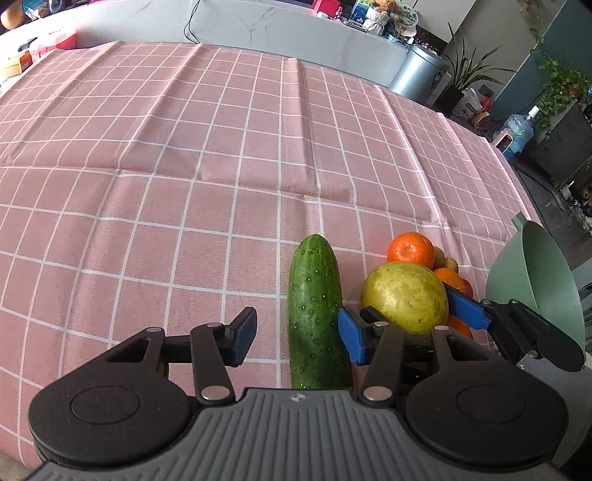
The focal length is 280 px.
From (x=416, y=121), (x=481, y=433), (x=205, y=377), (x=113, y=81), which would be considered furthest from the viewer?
(x=416, y=121)

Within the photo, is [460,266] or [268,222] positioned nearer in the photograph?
[268,222]

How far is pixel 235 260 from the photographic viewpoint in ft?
0.665

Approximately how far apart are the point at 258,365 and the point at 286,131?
24.7 centimetres

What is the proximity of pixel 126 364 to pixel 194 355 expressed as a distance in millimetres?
22

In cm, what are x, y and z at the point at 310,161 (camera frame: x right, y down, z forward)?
(1.4, -8.9, 27.9)

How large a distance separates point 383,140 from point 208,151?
0.241 meters

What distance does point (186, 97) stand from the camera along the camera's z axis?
285 millimetres

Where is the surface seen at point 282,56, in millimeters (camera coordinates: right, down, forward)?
(-86, -1111, 1329)

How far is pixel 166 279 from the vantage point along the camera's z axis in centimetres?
17.9

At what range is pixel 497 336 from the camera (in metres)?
0.142

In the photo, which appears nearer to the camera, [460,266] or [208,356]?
[208,356]

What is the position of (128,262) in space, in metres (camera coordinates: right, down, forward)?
(-0.123, 0.012, 0.174)

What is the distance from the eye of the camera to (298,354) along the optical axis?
0.518 feet

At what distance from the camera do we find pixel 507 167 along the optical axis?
1.761 feet

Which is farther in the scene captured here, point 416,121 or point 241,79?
point 416,121

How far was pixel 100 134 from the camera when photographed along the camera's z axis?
0.721ft

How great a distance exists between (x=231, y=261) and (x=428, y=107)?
1.978 m

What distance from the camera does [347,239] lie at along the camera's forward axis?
0.244 m

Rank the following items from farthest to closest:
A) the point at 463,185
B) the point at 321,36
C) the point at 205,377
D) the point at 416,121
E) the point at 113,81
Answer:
the point at 321,36 > the point at 416,121 > the point at 463,185 > the point at 113,81 > the point at 205,377

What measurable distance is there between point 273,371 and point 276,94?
0.337 m

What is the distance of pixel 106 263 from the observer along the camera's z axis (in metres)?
0.168

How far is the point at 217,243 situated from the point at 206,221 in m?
0.022
